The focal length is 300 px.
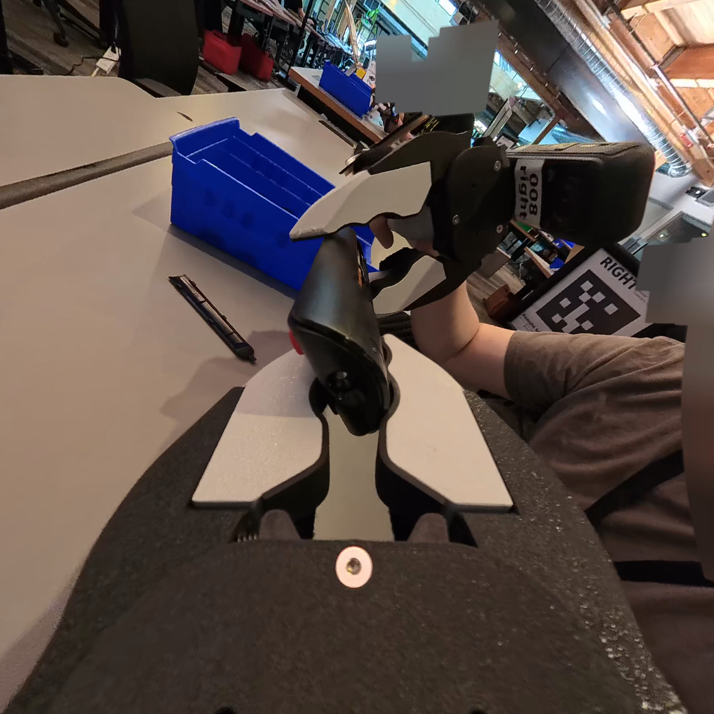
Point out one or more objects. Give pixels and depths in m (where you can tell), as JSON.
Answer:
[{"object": "black battery cover", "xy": [210, 317], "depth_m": 0.326}, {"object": "grey table", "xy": [77, 270], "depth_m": 0.280}, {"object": "blue bin", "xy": [247, 208], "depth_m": 0.362}, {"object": "black remote", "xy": [336, 305], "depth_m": 0.083}, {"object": "red button", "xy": [295, 344]}]

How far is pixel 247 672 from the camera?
0.039 metres

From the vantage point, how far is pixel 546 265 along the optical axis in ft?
9.712

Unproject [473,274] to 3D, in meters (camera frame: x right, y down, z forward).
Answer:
(1.564, -1.107, 4.007)

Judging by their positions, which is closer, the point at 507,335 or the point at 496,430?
the point at 496,430

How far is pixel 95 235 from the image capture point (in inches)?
12.44

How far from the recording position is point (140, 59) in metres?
0.900

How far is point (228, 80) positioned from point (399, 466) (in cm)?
175.0

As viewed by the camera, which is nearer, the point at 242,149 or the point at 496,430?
the point at 496,430

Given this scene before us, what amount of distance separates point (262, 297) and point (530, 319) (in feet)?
2.427

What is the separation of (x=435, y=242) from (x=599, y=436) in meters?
0.302

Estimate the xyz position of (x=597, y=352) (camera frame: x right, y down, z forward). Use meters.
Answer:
(0.295, -0.006, 0.367)

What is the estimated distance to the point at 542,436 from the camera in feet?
1.281

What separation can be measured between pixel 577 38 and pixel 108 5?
18.047 feet

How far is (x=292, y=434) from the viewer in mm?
78

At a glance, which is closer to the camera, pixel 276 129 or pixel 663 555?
pixel 663 555

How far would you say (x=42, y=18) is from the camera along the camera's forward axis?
1971 millimetres

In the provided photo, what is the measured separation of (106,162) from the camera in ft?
1.298
